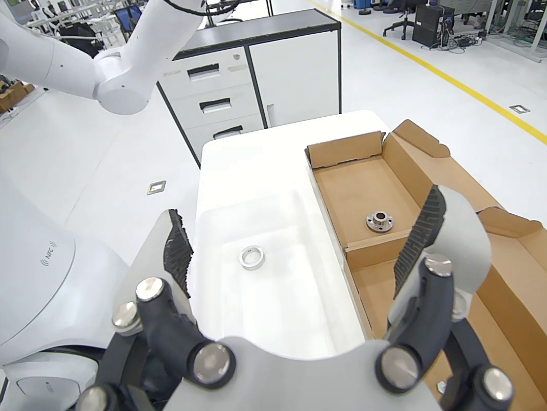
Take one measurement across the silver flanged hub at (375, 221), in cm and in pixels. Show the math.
Physical size ≈ 5.7 cm
Edge pixels: (366, 221), (393, 221)
Size in pixels = 393 − 366 = 27 px
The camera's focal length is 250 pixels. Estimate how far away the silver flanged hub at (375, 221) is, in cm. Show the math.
Depth = focal length × physical size ÷ size in pixels = 250 × 5.7 ÷ 27 = 52.8 cm
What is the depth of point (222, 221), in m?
0.58
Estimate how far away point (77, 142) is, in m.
2.42
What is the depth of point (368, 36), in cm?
364.8
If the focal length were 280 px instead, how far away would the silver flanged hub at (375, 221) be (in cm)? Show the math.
Depth = focal length × physical size ÷ size in pixels = 280 × 5.7 ÷ 27 = 59.1 cm
